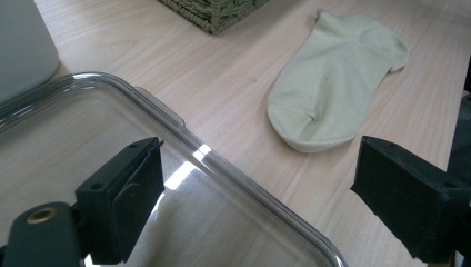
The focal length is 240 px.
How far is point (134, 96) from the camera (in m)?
0.153
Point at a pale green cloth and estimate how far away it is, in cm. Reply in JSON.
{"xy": [352, 50], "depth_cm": 22.6}
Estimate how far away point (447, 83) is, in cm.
23.0
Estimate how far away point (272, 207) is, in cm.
13.3
